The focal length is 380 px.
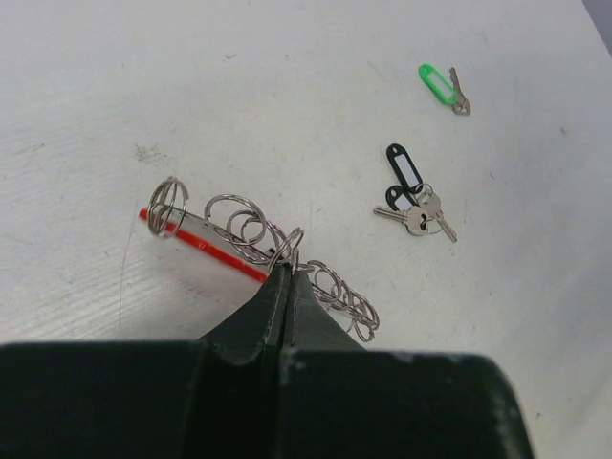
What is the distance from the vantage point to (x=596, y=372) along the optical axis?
37.2cm

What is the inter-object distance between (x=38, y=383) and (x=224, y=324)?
59 mm

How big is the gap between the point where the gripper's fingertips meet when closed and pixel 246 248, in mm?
104

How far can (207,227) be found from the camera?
0.24 meters

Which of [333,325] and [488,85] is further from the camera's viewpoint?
[488,85]

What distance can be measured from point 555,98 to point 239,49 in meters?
0.38

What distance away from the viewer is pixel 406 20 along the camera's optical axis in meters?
0.37

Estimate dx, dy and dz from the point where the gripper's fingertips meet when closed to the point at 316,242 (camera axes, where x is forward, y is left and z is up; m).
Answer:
(0.133, -0.014, 0.011)

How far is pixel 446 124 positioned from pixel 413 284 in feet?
0.54

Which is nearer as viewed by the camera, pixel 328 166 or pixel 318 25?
pixel 328 166

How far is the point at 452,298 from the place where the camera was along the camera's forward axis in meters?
0.32

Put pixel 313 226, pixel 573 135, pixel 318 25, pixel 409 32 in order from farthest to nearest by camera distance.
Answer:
pixel 573 135 → pixel 409 32 → pixel 318 25 → pixel 313 226

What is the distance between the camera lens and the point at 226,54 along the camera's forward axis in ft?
0.94

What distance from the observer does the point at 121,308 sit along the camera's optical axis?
0.22 metres

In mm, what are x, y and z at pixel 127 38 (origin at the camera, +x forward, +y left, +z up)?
(259, 123, 136)

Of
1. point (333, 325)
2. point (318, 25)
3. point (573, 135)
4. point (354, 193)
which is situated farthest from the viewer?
point (573, 135)

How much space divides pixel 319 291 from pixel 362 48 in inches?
8.88

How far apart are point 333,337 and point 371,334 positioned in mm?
209

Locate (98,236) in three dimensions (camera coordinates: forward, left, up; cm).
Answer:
(22.7, 12.5, -0.2)

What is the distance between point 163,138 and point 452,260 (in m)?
0.26

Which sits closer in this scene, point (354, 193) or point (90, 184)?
point (90, 184)

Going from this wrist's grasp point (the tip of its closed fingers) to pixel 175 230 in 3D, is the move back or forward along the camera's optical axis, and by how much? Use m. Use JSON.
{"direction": "forward", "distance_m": 0.090}

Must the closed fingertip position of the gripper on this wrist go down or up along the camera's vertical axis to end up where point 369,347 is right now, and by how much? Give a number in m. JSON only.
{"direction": "down", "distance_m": 0.068}

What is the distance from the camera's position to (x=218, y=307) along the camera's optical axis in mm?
246

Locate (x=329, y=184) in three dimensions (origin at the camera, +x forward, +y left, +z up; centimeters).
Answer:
(29.8, -2.0, 3.9)

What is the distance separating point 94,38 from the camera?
25.1 cm

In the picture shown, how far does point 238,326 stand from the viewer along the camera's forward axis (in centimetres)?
8.8
